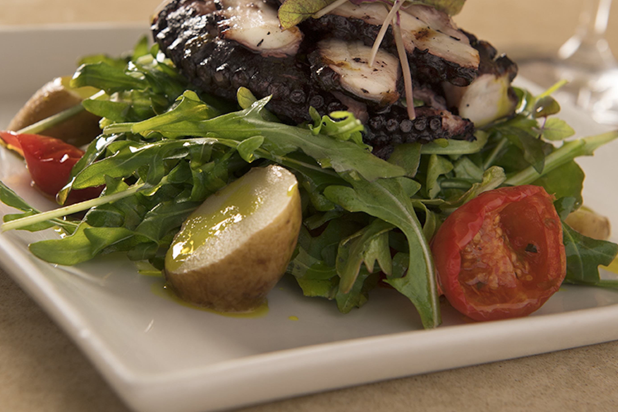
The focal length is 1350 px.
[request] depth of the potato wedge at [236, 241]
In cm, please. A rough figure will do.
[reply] Estimated at 30 cm.
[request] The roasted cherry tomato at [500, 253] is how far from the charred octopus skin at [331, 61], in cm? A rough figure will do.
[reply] roughly 6 cm
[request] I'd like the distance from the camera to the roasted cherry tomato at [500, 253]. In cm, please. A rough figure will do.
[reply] I'd say 32 cm.
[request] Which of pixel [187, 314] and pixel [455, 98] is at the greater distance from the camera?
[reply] Looks like pixel [455, 98].
